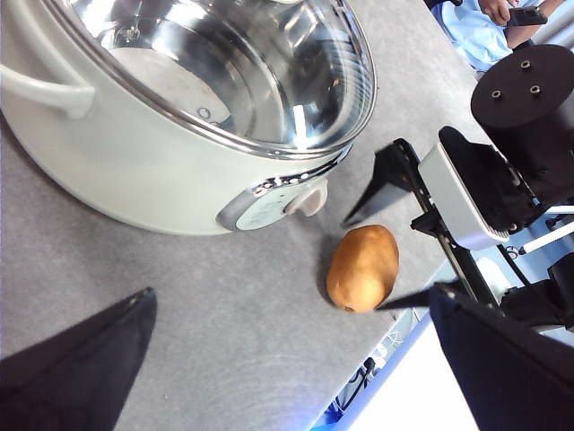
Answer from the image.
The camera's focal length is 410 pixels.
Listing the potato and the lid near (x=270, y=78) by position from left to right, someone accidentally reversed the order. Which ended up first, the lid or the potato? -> the potato
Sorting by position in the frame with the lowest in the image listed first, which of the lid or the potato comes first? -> the potato
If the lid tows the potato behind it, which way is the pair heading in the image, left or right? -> left
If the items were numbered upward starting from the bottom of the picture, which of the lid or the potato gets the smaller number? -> the potato
